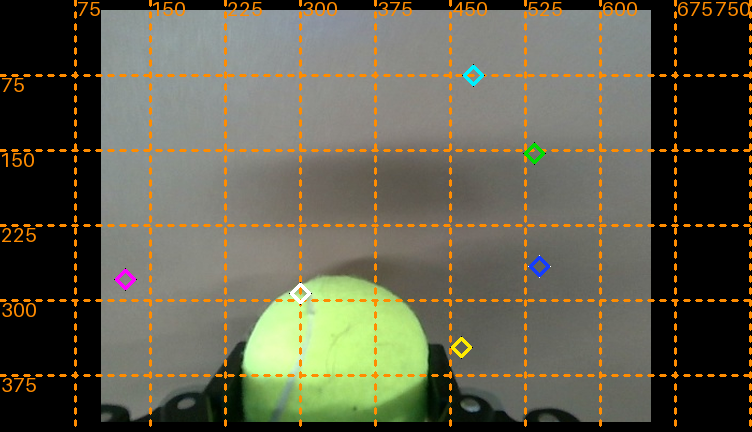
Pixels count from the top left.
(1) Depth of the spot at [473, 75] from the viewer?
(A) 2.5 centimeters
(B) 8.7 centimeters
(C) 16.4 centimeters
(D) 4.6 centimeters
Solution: (C) 16.4 centimeters
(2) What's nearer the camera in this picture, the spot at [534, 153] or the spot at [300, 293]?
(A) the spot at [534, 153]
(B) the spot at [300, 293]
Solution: (B) the spot at [300, 293]
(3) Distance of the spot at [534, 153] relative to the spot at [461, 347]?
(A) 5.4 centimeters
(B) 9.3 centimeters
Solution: (B) 9.3 centimeters
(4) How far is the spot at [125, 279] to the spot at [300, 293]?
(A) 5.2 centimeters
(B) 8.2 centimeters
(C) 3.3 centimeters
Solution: (B) 8.2 centimeters
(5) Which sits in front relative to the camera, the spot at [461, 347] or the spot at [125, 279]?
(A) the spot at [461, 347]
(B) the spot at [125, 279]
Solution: (B) the spot at [125, 279]
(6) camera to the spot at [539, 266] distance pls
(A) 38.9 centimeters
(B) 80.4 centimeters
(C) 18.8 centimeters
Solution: (C) 18.8 centimeters
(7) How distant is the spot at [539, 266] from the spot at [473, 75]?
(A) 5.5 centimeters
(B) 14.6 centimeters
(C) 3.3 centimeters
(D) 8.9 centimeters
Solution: (D) 8.9 centimeters
